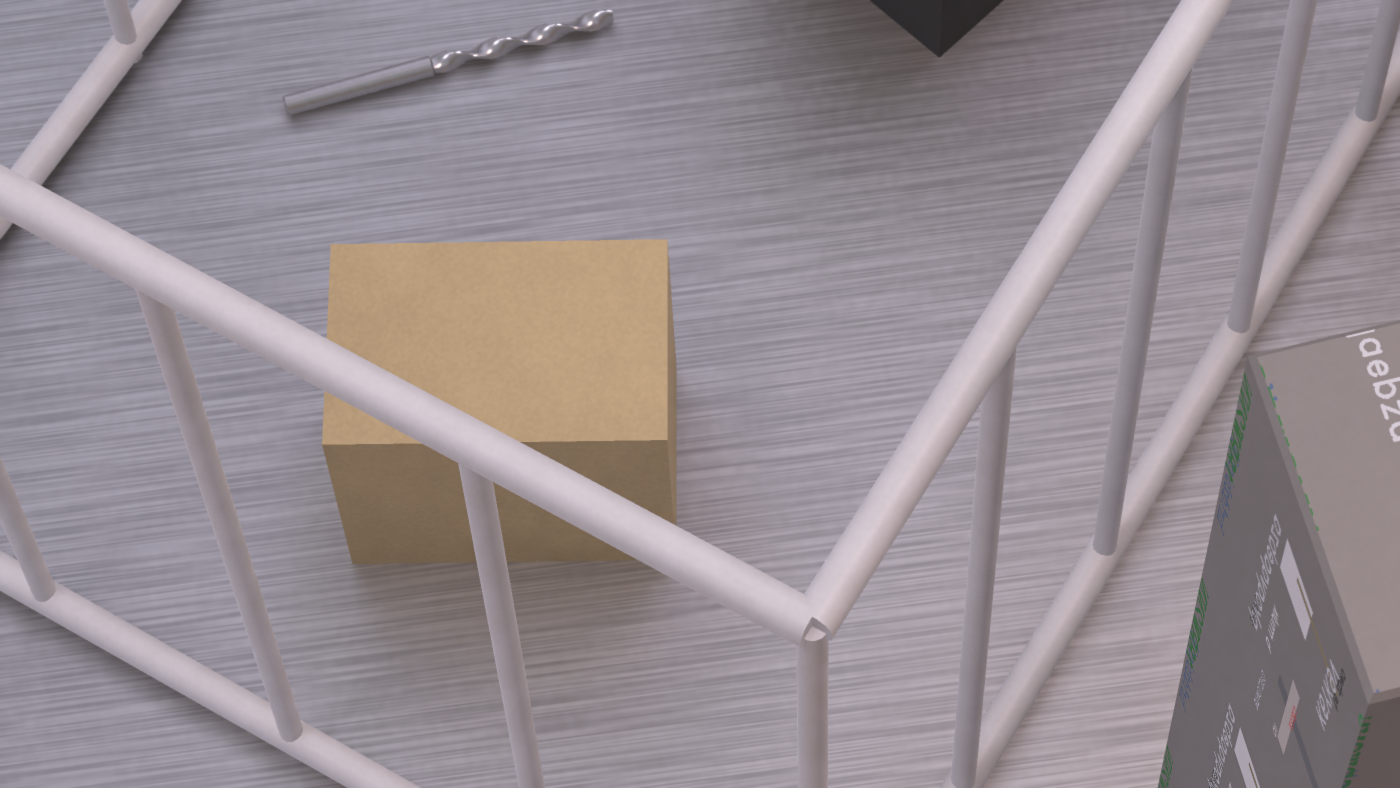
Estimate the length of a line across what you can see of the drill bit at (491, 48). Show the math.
Physical span ≈ 5.7 cm
Opposite edges: (284, 105), (612, 15)
Span in pixels = sqrt((612 - 284)^2 + (105 - 15)^2) = 340 px
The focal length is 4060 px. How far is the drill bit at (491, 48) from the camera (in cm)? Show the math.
Depth = focal length * physical span / span in pixels = 4060 * 5.7 / 340 = 68.1 cm
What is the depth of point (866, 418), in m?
0.654
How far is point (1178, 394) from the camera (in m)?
0.650
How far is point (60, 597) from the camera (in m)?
0.637
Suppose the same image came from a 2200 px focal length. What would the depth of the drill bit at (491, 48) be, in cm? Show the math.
Depth = focal length * physical span / span in pixels = 2200 * 5.7 / 340 = 36.9 cm
